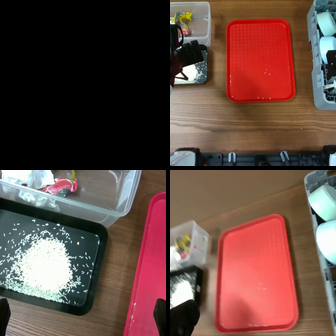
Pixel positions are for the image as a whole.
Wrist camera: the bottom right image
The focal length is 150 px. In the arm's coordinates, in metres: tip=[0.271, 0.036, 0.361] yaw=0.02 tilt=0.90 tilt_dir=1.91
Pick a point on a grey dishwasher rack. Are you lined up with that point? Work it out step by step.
Grey dishwasher rack: at (324, 276)
Spot straight below the gripper: (317, 315)
Offset right in the picture ≈ 0.033 m
Offset up in the picture ≈ 0.085 m
Picture right, in the arm's axes = (cos(yaw), sin(yaw)) = (cos(0.02), sin(0.02)) = (1.000, 0.020)
Picture up, in the arm's axes = (-sin(yaw), cos(yaw)) = (-0.020, 1.000)
Move = offset right × picture right + offset up × picture up = 0.033 × (1.000, 0.020) + 0.085 × (-0.020, 1.000) = (0.031, 0.086) m
Goal = tip + move = (0.271, 0.036) + (0.031, 0.086) = (0.302, 0.122) m
Distance to move = √(0.031² + 0.086²) = 0.091 m
Lined up (within 0.02 m)? 0.091 ≥ 0.02, so no
